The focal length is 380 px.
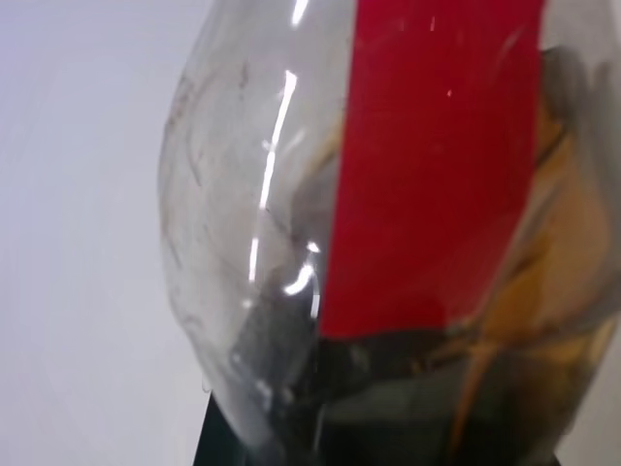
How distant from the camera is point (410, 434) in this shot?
0.065 m

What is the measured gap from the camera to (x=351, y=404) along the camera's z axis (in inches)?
2.62

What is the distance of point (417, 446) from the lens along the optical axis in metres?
0.065

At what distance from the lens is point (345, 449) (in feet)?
0.206

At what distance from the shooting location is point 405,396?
6.9 centimetres

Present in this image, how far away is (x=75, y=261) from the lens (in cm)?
37.2

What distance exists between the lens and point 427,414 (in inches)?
2.66

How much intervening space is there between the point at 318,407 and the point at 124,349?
0.391 meters

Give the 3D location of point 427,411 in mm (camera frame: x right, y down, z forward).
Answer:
(21, 31, 68)

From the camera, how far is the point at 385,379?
0.070 meters

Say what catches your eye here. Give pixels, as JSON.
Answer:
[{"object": "red strip", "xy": [437, 165]}]

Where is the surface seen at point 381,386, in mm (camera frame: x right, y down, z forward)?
(13, 27, 69)
